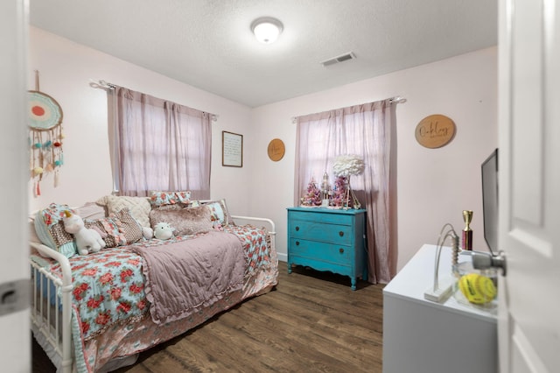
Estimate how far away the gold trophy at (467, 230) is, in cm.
156.9
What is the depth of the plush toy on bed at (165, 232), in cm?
226.0
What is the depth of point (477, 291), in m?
0.870
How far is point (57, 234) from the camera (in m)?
1.679
